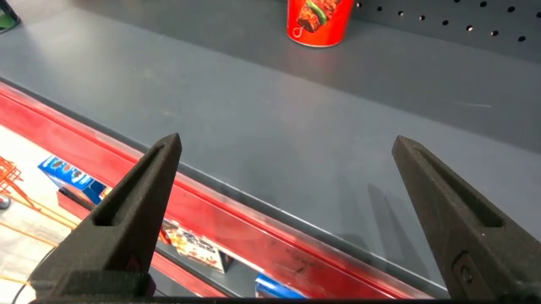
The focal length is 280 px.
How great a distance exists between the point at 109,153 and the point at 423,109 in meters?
0.250

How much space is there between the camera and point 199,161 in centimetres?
19.2

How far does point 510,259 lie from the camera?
6.7 centimetres

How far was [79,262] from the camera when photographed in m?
0.064

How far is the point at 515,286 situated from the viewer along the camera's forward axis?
0.205 feet

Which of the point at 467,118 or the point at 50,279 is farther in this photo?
the point at 467,118

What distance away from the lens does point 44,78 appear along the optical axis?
250 millimetres

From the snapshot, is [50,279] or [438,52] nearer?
[50,279]

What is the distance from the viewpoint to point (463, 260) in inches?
3.08

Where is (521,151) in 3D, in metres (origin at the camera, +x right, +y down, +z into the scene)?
(0.184, 0.000, 0.199)

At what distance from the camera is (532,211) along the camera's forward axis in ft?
0.561

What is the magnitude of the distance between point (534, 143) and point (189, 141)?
0.256 meters

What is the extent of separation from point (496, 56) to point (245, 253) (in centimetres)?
30.4

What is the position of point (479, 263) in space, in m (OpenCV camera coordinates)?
(0.056, 0.030, 0.072)

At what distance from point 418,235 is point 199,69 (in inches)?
8.58

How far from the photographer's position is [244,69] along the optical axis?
0.256 metres

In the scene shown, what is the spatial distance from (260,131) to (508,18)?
0.297 m

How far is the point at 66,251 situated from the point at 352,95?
0.723 feet

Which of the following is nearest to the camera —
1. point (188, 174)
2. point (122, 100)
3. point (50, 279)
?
point (50, 279)

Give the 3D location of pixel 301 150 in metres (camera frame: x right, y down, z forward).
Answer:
(0.023, -0.001, 0.199)

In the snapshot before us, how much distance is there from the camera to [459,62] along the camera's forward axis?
26.6cm

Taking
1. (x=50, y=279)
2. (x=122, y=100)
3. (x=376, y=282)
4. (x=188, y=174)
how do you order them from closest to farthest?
(x=50, y=279) → (x=376, y=282) → (x=188, y=174) → (x=122, y=100)
